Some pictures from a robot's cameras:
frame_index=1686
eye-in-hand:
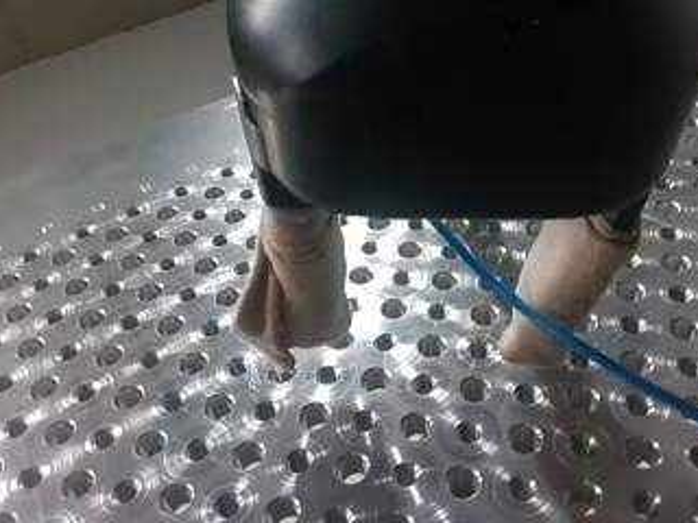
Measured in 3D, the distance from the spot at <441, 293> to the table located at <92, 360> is 0.111 m.
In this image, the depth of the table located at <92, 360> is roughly 0.212 m.
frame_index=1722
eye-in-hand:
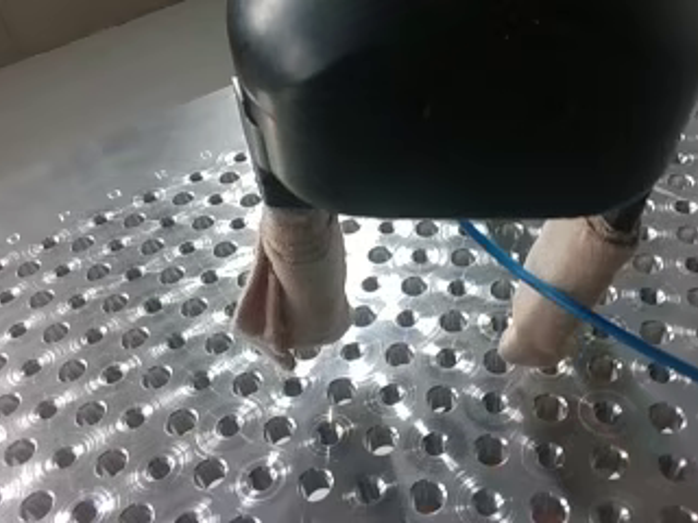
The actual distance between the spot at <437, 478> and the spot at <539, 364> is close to 0.038 m.
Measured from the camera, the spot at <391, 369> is 0.187 m away.
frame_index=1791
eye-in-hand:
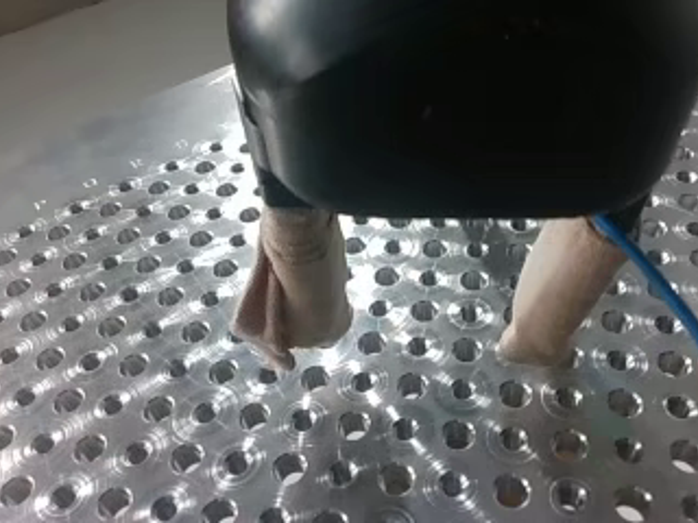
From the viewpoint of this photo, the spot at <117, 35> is 2.203 m away.
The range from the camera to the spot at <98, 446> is 0.188 m.
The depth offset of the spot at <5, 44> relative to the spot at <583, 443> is 2.105 m.
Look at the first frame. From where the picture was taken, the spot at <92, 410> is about 0.196 m away.
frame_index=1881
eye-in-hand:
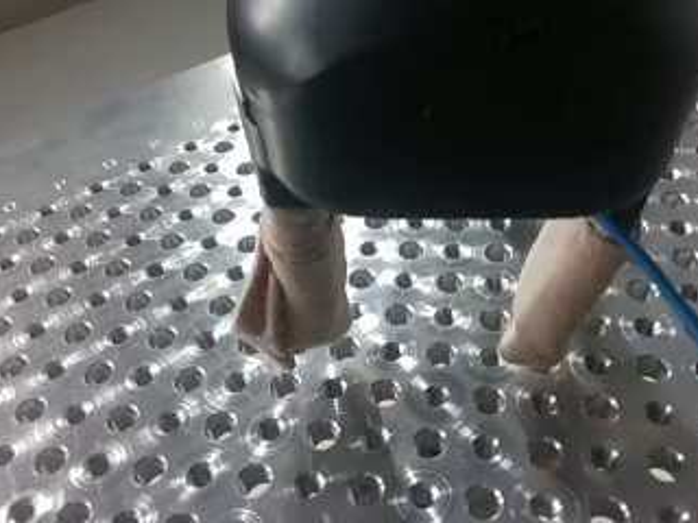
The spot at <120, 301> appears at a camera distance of 0.221 m.
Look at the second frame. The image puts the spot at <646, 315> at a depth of 0.185 m.
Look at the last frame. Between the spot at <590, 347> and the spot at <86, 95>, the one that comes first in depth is the spot at <590, 347>.
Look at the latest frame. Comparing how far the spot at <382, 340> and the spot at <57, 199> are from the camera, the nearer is the spot at <382, 340>.
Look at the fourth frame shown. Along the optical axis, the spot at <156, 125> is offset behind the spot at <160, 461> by 0.122 m.
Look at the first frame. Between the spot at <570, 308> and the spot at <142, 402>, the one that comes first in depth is the spot at <570, 308>.
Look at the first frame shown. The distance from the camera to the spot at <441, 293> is 0.210 m.
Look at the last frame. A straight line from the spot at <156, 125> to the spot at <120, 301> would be 0.106 m long.
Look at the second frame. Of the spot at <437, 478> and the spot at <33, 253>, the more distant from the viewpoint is the spot at <33, 253>.
